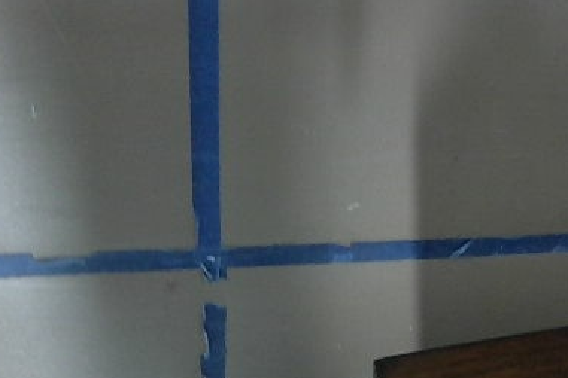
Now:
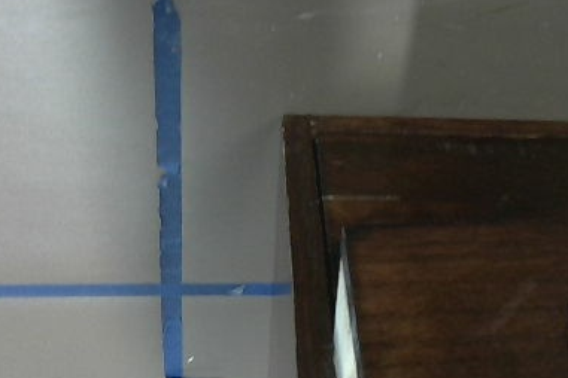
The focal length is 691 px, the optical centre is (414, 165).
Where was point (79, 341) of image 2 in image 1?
out of view
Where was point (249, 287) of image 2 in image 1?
out of view
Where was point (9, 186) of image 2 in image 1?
out of view
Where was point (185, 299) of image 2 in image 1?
out of view
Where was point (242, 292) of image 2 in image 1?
out of view
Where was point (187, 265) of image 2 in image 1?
out of view
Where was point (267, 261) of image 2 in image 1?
out of view
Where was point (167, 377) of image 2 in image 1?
out of view
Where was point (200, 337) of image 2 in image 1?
out of view
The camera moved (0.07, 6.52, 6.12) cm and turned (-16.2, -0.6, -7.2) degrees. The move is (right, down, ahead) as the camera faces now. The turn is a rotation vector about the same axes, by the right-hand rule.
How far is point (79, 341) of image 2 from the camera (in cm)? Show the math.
Match in image 1: out of view, so can't triangulate
Depth ~ 36.8 cm
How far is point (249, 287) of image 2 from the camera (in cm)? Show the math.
Match in image 1: out of view, so can't triangulate
Depth ~ 36.4 cm
